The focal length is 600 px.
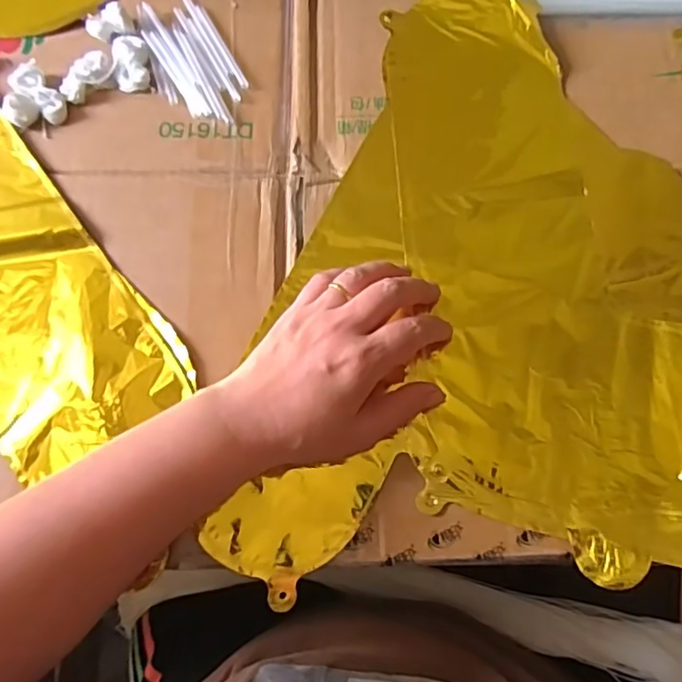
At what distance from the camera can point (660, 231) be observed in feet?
1.249

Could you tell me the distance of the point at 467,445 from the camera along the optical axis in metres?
0.351

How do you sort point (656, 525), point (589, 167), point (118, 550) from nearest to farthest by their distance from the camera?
point (118, 550)
point (656, 525)
point (589, 167)

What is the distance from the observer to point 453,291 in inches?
14.88

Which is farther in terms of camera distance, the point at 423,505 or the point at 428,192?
the point at 428,192

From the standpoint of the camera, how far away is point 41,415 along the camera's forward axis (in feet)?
1.202

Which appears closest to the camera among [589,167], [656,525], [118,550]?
[118,550]

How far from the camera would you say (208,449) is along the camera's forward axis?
304mm

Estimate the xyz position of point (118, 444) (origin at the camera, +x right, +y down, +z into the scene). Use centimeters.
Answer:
(-10.7, 5.1, 30.3)

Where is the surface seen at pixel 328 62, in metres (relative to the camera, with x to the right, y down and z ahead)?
(-0.007, -0.202, 0.439)

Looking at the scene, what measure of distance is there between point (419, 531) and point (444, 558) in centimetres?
2.1

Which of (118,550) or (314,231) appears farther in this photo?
(314,231)

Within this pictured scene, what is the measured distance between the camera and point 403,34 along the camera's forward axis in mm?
438

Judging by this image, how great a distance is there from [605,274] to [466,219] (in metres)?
0.097

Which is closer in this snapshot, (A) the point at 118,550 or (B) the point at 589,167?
(A) the point at 118,550

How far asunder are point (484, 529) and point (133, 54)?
39.6 cm

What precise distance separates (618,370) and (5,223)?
1.301 feet

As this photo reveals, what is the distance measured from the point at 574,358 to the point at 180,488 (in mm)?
240

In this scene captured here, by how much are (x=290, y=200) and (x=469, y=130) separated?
13.3 centimetres

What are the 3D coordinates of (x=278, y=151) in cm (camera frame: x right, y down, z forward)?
(-4.1, -13.0, 41.8)

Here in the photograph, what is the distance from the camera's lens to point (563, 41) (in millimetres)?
433

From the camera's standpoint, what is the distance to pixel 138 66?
0.433m

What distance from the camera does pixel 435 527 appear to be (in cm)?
34.2
